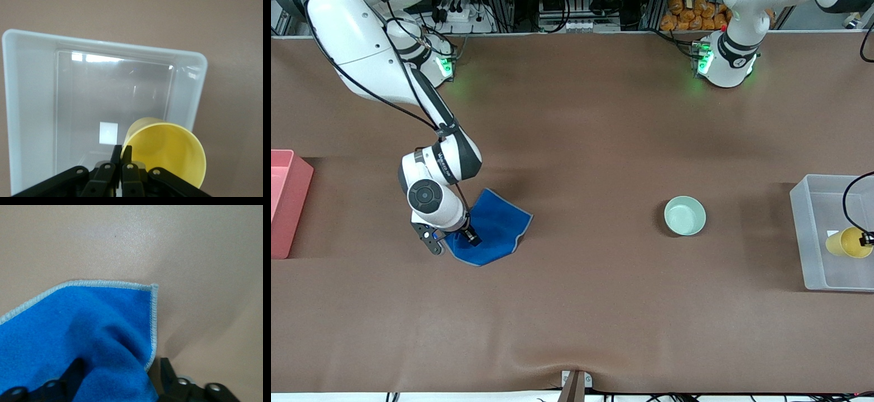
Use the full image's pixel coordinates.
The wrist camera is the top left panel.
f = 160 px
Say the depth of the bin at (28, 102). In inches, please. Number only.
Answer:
9.4
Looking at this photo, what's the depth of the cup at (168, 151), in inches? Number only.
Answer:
8.2
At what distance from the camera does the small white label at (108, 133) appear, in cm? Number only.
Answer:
31.7
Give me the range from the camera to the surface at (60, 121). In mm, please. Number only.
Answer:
314
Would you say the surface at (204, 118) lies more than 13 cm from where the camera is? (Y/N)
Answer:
Y
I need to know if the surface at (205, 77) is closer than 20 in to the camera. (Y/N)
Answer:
Y
